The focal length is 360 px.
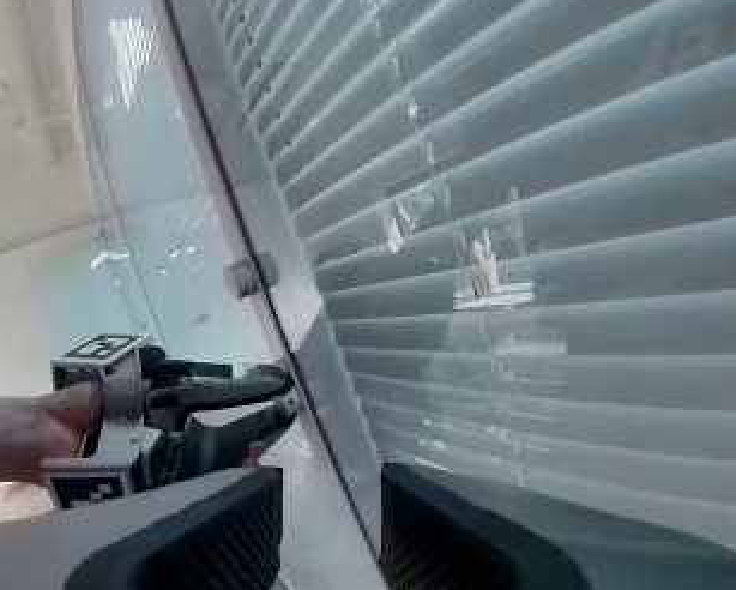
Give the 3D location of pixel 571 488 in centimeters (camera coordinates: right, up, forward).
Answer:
(10.5, -9.8, 16.2)

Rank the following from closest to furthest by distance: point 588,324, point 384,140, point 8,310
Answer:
point 588,324 → point 384,140 → point 8,310

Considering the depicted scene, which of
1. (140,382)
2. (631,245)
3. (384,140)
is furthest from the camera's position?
(140,382)

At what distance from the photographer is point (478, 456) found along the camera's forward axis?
0.207 metres

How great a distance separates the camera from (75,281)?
3.315 m

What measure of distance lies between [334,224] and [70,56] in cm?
205.1

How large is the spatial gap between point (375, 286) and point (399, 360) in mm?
52

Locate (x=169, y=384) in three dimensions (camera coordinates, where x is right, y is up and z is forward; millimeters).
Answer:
(-147, -68, 242)

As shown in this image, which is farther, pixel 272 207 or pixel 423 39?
pixel 272 207

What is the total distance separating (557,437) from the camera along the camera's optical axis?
0.529 feet

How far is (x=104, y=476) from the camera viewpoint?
0.543 feet

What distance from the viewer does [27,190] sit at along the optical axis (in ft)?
9.554

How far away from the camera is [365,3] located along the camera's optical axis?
0.152m

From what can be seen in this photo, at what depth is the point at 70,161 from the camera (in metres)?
3.059

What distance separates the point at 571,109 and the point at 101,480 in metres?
0.288

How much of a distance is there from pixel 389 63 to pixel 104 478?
273 millimetres

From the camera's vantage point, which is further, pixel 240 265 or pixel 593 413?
pixel 240 265

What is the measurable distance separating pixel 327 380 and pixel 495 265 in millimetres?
180

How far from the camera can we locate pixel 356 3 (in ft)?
0.510

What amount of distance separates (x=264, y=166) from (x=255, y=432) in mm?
212

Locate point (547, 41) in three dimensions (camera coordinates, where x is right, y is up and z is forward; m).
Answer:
(0.065, 0.088, 0.106)

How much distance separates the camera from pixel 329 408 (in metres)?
0.294

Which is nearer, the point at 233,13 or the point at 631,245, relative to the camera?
the point at 631,245
